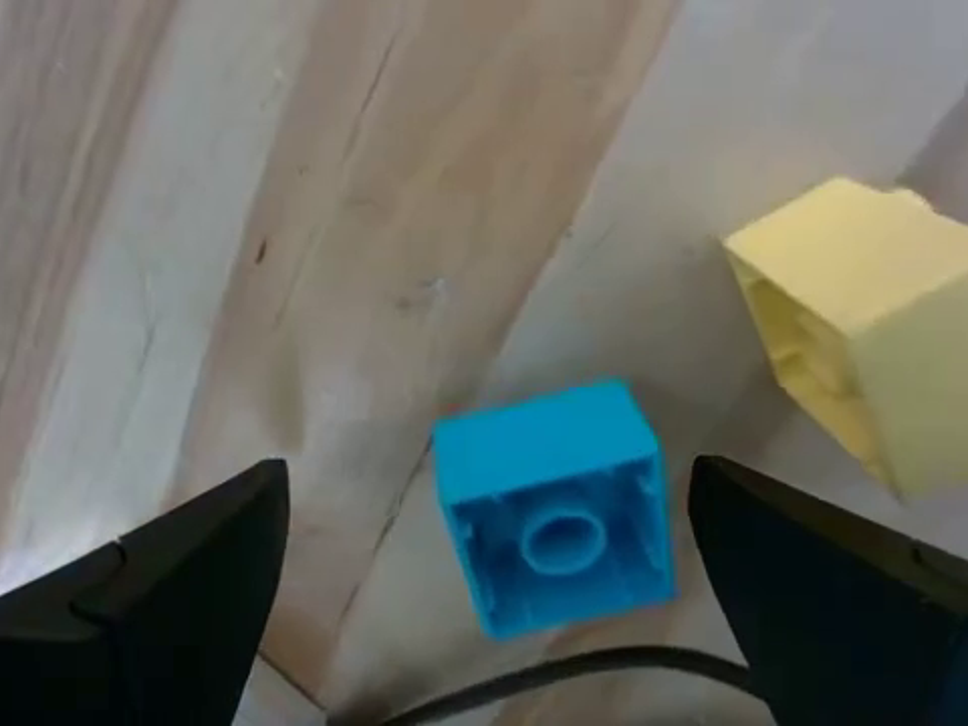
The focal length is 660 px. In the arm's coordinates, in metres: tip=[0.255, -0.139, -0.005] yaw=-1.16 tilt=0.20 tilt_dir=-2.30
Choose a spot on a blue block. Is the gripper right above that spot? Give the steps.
Blue block: pixel (553, 529)
Spot straight below the gripper: (497, 483)
Error right in the image ≈ 0.006 m
Error up in the image ≈ 0.002 m
Image right, in the arm's axes = (cos(yaw), sin(yaw)) = (cos(-1.16), sin(-1.16)) = (0.399, -0.917)
Image up, in the arm's axes = (-sin(yaw), cos(yaw)) = (0.917, 0.399)
Move = error right × image right + error up × image up = 0.006 × (0.399, -0.917) + 0.002 × (0.917, 0.399) = (0.004, -0.005) m
Target = tip + move = (0.255, -0.139) + (0.004, -0.005) = (0.259, -0.144) m
Distance to move = √(0.004² + (-0.005)²) = 0.006 m
Lined up (within 0.02 m)? 0.006 < 0.02, so yes
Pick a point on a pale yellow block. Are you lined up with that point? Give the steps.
Pale yellow block: pixel (894, 333)
Spot straight below the gripper: (497, 483)
Error right in the image ≈ 0.041 m
Error up in the image ≈ 0.038 m
Image right, in the arm's axes = (cos(yaw), sin(yaw)) = (cos(-1.16), sin(-1.16)) = (0.399, -0.917)
Image up, in the arm's axes = (-sin(yaw), cos(yaw)) = (0.917, 0.399)
Move = error right × image right + error up × image up = 0.041 × (0.399, -0.917) + 0.038 × (0.917, 0.399) = (0.051, -0.022) m
Target = tip + move = (0.255, -0.139) + (0.051, -0.022) = (0.306, -0.161) m
Distance to move = √(0.051² + (-0.022)²) = 0.056 m
Lined up (within 0.02 m)? 0.056 ≥ 0.02, so no
